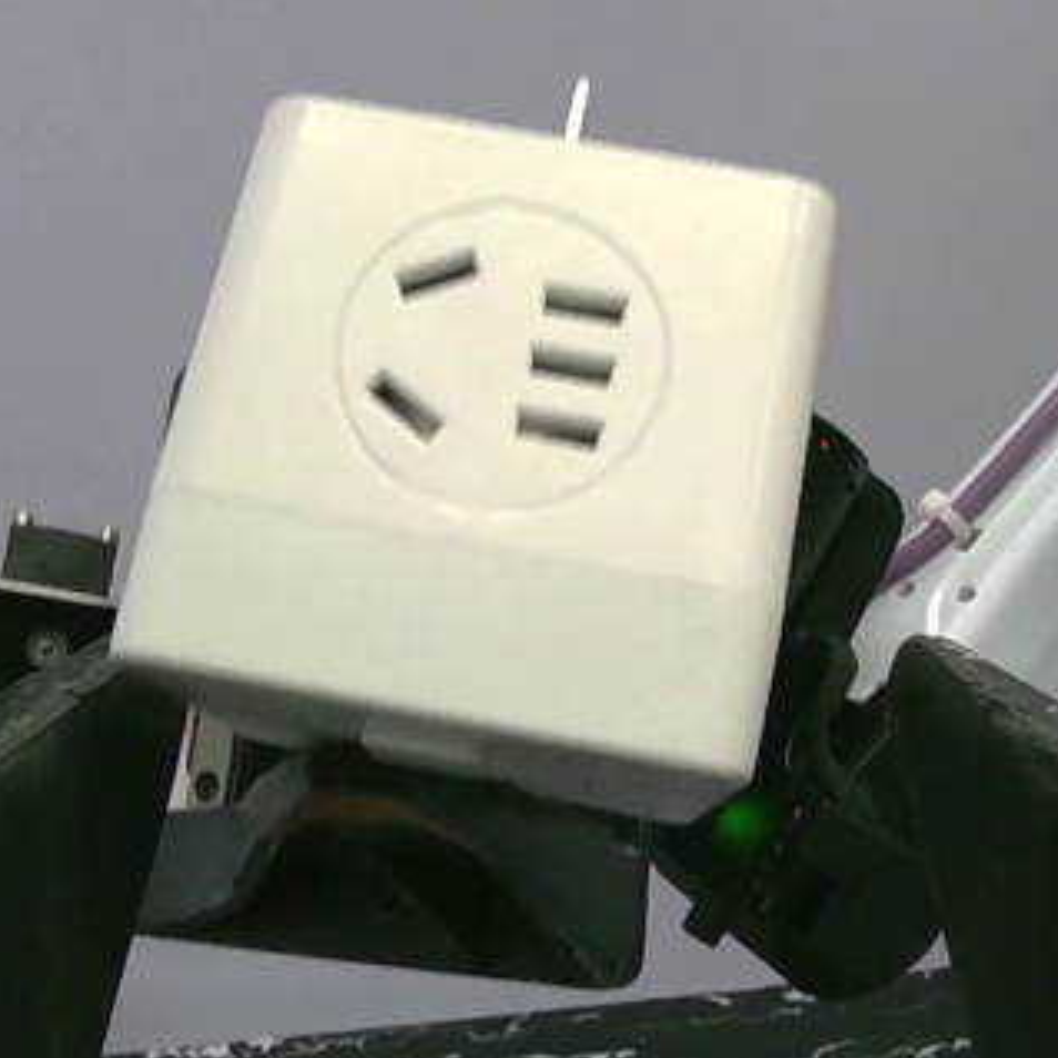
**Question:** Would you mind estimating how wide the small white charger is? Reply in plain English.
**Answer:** 5.6 centimeters or so.

